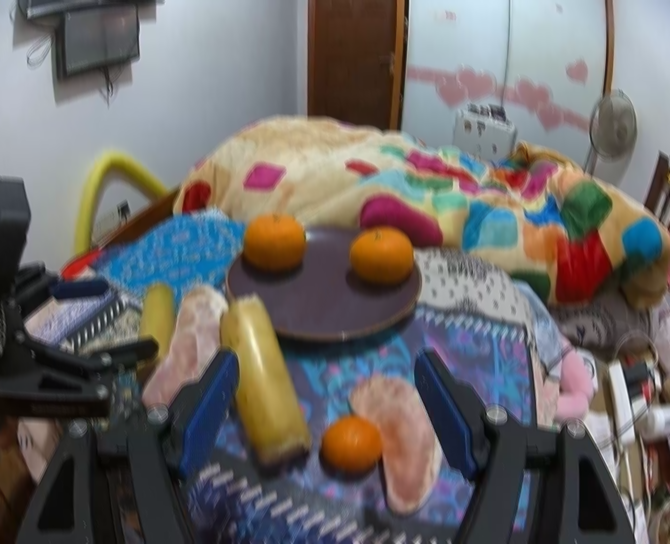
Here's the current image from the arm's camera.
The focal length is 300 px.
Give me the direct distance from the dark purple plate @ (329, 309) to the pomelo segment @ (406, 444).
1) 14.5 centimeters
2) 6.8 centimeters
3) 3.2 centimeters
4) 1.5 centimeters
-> 1)
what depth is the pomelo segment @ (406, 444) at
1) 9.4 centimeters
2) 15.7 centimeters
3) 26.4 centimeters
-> 2)
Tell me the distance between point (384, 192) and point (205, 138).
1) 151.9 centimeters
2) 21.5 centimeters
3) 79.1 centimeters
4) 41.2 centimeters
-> 1)
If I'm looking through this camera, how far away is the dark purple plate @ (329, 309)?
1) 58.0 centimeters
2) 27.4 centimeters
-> 2)
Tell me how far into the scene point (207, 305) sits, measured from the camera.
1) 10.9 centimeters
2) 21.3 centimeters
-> 2)
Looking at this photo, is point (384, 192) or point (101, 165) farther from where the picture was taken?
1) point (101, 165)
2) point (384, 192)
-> 1)
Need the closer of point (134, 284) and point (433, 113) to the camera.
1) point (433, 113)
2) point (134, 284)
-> 2)
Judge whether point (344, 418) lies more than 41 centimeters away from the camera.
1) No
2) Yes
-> 1)
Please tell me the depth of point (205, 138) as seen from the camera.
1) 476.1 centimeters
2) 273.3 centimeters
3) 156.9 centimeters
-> 3)
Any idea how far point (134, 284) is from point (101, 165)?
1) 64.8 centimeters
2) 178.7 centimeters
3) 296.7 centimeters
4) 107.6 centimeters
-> 4)
